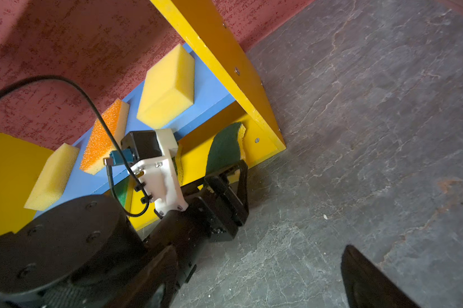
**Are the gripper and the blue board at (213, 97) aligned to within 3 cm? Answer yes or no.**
no

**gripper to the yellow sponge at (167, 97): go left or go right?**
left

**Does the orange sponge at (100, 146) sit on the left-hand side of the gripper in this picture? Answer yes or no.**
yes

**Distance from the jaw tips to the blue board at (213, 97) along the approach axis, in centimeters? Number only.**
16.1

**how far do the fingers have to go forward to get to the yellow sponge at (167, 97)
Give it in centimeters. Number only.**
16.5

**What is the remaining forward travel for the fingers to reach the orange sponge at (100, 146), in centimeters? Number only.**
19.8

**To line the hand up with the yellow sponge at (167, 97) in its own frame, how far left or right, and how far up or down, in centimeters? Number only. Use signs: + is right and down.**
(-10.8, -4.3)

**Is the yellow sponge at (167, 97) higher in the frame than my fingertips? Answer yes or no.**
yes

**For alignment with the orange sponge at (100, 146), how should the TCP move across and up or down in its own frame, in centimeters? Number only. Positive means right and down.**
(-24.1, 3.2)

